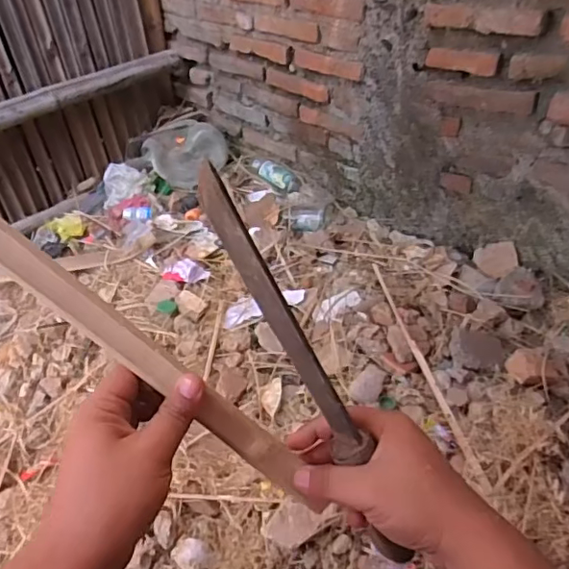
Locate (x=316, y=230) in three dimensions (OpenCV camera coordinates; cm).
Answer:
(8.2, -13.8, 138.8)

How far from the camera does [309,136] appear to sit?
1.436 m

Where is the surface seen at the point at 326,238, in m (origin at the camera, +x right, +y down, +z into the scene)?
(0.103, -0.113, 1.353)

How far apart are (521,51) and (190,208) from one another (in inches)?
34.38

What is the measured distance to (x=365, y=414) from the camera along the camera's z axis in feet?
1.316

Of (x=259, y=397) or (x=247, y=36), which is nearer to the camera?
(x=259, y=397)

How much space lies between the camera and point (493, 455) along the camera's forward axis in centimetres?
85.7

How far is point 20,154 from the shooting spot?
141.0 centimetres

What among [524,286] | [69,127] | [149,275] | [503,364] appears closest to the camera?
[503,364]

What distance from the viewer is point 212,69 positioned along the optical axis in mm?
1593

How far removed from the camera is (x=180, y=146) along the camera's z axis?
1596mm

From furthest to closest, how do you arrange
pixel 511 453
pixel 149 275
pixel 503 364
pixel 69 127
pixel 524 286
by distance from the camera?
pixel 69 127, pixel 149 275, pixel 524 286, pixel 503 364, pixel 511 453

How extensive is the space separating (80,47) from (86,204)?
0.415 m

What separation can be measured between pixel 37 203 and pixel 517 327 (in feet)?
4.115

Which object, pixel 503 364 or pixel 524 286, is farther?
pixel 524 286

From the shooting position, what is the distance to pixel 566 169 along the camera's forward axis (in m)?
1.090

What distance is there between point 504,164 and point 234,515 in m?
0.859

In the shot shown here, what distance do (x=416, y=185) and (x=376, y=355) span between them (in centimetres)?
44.8

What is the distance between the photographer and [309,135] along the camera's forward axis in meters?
1.436

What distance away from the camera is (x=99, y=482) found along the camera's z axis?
1.020 feet

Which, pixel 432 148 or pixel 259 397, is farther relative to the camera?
pixel 432 148

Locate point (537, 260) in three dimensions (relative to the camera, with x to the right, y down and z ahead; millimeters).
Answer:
(551, -52, 1201)

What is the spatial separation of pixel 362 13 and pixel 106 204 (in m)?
0.842
